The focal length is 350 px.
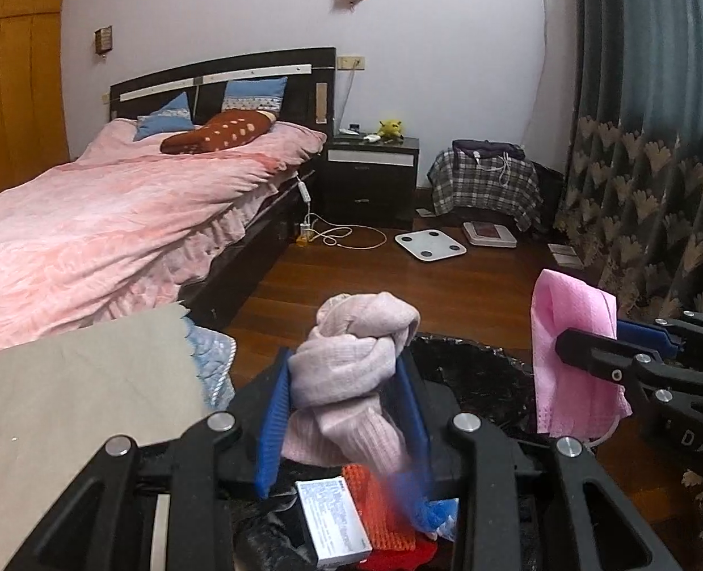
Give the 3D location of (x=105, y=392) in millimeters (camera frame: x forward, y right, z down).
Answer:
(313, -279, 125)

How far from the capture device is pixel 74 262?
0.59 meters

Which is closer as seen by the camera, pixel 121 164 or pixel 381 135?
pixel 121 164

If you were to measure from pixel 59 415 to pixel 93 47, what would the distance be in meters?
3.45

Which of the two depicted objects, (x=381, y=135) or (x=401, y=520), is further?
(x=381, y=135)

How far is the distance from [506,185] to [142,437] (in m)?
1.99

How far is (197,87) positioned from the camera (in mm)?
1985

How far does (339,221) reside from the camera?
198.2 cm

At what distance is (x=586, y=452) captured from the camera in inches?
2.46

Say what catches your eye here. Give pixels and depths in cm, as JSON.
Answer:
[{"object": "small white box", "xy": [333, 523], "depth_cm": 29.8}, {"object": "light blue quilted cloth", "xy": [211, 355], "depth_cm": 52.2}]

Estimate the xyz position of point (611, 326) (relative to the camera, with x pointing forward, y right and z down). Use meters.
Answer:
(0.133, 0.125, 0.021)

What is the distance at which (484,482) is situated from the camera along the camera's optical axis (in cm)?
5.9

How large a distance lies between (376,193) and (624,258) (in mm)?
1299

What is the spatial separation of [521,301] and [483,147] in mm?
941

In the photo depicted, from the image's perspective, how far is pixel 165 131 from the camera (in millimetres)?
1855

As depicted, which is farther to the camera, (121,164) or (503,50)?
(503,50)

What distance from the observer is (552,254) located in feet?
5.65

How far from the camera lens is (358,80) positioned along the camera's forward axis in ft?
6.17
